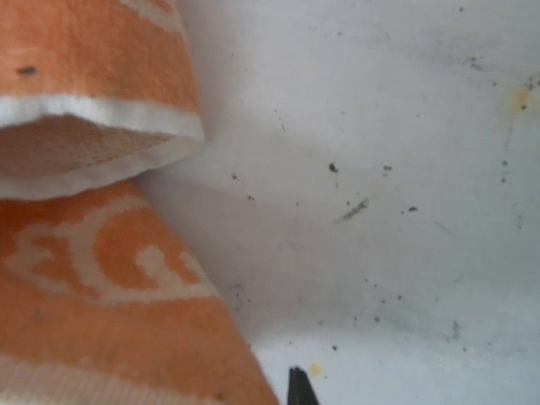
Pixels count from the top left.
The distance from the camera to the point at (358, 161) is 114 mm.
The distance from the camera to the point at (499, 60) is 109 mm.
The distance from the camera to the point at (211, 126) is 112 mm.
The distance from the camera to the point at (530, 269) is 119 mm.
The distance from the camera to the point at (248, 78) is 110 mm.
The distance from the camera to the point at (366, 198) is 115 mm.
